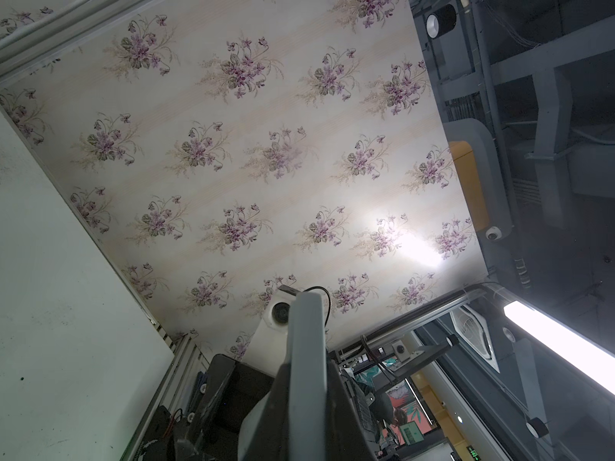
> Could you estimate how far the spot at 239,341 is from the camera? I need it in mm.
830 millimetres
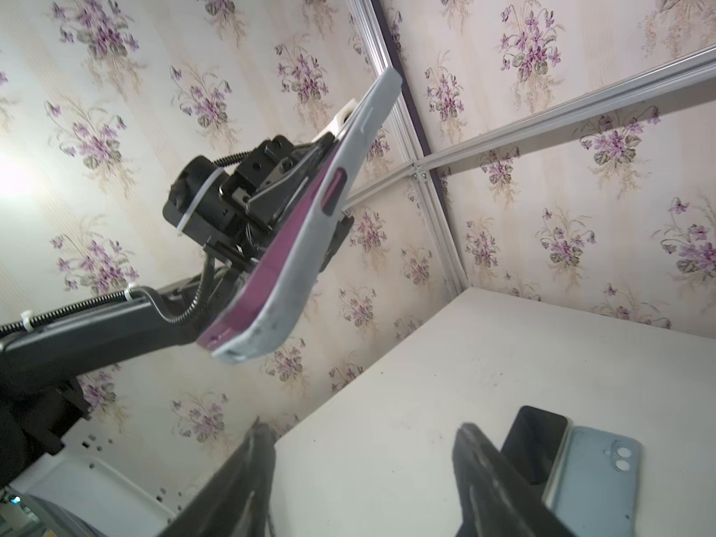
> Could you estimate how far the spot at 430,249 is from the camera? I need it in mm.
929 millimetres
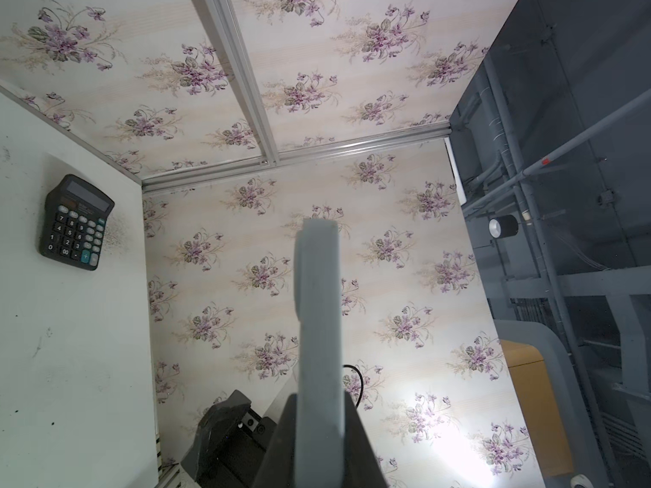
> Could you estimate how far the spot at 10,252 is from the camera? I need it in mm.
420 millimetres
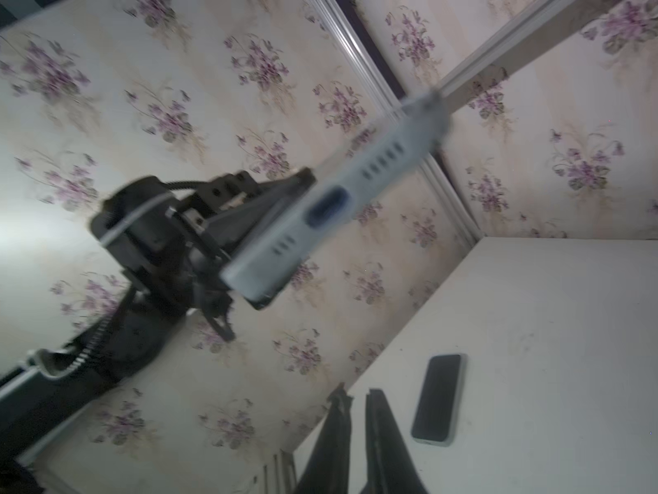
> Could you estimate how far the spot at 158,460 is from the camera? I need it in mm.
635 millimetres
